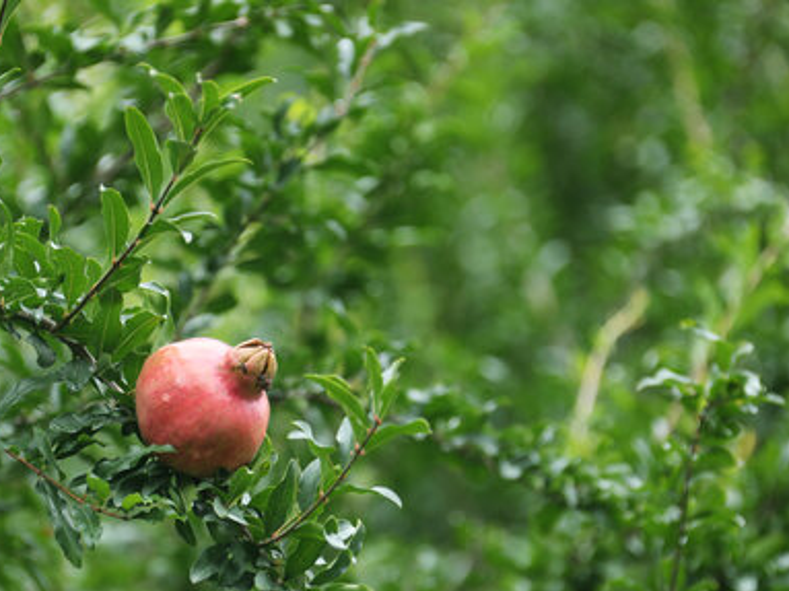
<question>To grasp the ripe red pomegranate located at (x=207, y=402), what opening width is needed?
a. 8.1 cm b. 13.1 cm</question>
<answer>a</answer>
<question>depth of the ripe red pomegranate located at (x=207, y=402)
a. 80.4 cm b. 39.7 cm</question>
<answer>a</answer>
